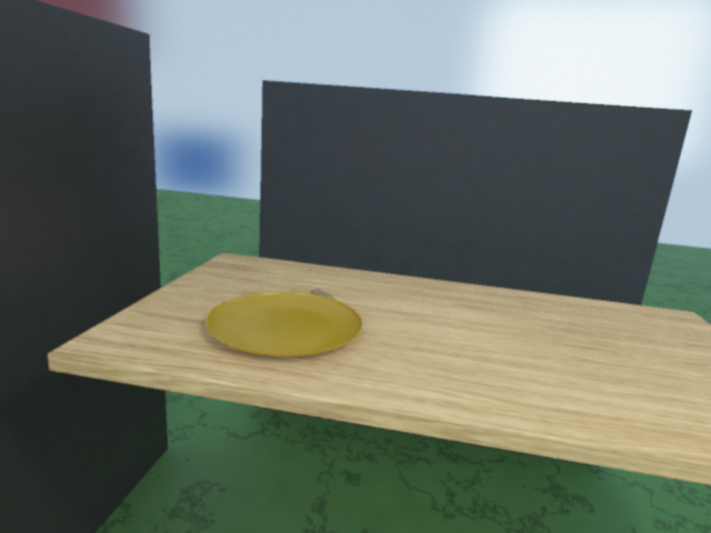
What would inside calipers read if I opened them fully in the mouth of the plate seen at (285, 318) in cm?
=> 27 cm.
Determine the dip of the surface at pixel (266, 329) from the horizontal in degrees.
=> 0 degrees.
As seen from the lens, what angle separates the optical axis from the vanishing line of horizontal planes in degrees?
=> 17 degrees.
